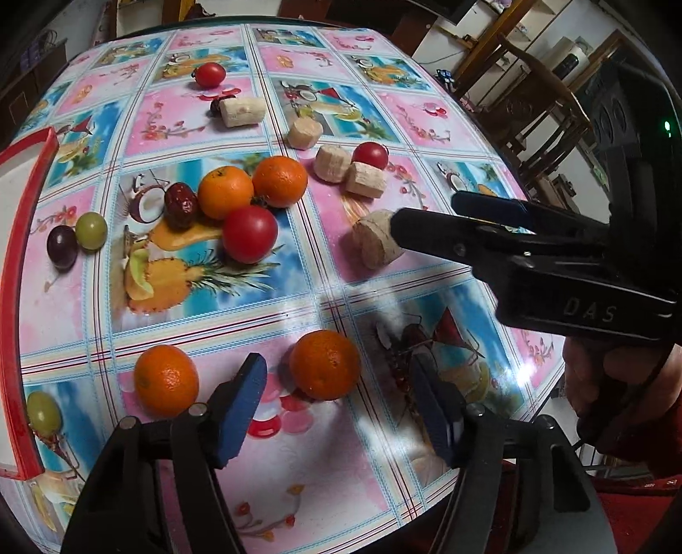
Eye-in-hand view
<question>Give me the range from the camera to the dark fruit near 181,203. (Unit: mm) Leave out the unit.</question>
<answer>131</answer>
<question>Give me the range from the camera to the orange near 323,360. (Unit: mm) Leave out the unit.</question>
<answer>119</answer>
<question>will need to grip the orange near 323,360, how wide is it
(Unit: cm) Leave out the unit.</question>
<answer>3.5</answer>
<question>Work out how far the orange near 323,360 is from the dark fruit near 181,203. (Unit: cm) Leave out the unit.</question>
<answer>12.1</answer>
